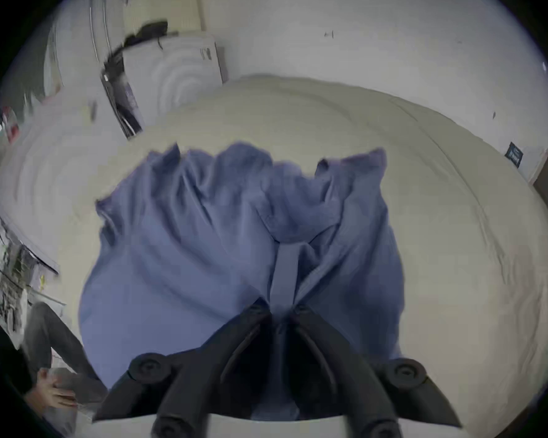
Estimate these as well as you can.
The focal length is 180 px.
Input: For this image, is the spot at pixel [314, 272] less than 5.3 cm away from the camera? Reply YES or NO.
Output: NO
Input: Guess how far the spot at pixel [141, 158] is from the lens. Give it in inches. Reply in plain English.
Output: From the viewpoint of this photo, the spot at pixel [141, 158] is 11.6 in away.
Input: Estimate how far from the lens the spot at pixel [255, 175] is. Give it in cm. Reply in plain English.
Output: The spot at pixel [255, 175] is at a depth of 18.6 cm.
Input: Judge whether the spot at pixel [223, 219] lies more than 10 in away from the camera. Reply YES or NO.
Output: NO
